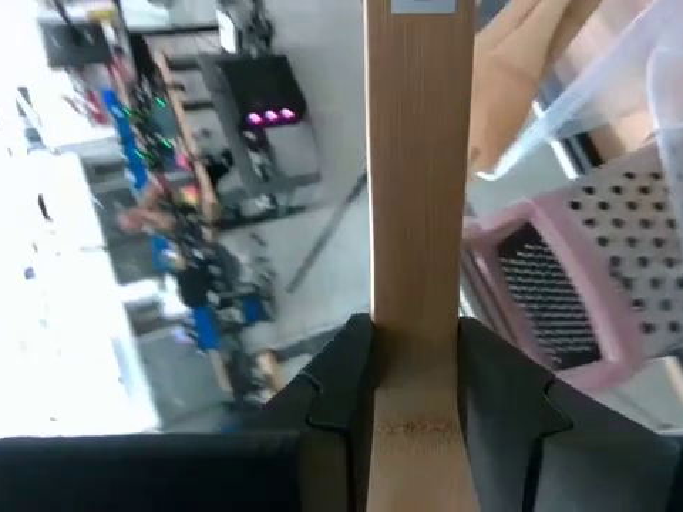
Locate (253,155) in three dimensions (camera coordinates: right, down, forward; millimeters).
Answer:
(-680, -791, 3717)

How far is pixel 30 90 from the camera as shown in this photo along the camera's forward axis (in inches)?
151.37

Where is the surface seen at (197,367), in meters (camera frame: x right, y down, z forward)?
(-1.217, 0.951, 4.026)

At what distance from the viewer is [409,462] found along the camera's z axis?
0.333 ft

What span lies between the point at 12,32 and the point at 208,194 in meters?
2.011

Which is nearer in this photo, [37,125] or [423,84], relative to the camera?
[423,84]

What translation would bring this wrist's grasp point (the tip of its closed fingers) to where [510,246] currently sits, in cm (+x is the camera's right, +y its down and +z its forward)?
(9.2, -2.6, 18.8)

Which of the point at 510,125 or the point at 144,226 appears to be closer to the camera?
the point at 510,125

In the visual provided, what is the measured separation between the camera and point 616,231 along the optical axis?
0.789 feet

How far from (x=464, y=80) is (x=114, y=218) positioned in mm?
4298

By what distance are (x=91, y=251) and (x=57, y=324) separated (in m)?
0.626

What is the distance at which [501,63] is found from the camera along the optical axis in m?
0.322

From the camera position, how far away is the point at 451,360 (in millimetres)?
97

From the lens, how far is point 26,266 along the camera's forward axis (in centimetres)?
377.6

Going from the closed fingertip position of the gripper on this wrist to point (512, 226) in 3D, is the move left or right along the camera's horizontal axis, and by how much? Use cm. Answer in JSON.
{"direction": "right", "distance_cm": 7.8}

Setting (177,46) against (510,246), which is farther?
(177,46)

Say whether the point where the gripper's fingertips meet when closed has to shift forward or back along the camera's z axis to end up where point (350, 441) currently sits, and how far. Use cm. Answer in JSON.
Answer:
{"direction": "back", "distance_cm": 4.6}

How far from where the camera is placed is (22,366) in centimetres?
372.3

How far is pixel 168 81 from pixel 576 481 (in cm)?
430.9

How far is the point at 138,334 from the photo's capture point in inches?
154.85

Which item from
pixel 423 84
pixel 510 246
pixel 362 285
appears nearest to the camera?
pixel 423 84

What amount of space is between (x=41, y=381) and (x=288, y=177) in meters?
2.485

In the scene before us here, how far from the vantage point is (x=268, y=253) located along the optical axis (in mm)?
4208

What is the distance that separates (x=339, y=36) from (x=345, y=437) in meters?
3.143

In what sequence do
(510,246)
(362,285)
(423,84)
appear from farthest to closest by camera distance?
(362,285)
(510,246)
(423,84)

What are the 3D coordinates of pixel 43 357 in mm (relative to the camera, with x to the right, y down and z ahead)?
(-2301, 791, 3760)

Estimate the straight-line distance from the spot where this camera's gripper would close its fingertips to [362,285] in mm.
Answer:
3407
